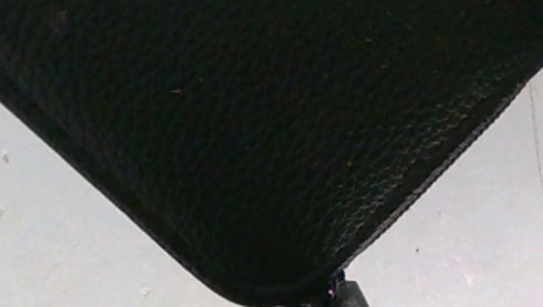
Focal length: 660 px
1. What is the depth value of the point at (505, 134)?
a. 387 millimetres
b. 223 millimetres
b
2. Can you measure the point at (292, 65) to the point at (381, 269)?
a. 132 millimetres
b. 434 millimetres
c. 240 millimetres
d. 787 millimetres
a
3. I want to know how far the point at (348, 20) is from the camera.
a. 224 millimetres
b. 120 millimetres
b
